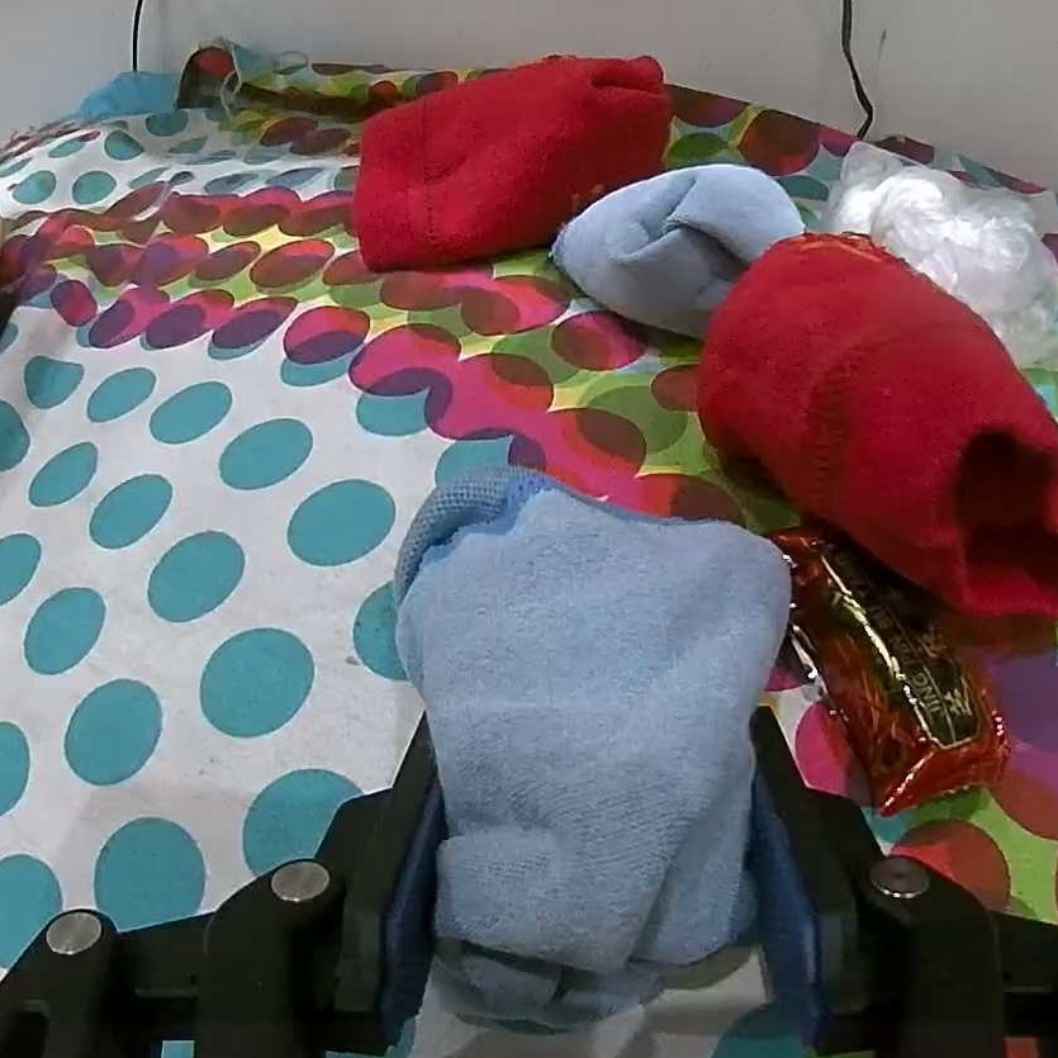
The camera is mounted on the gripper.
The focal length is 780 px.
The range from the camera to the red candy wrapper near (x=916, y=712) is 11.0cm.
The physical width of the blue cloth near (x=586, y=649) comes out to 4.2cm.
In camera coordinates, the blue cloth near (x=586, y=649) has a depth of 10.3cm.
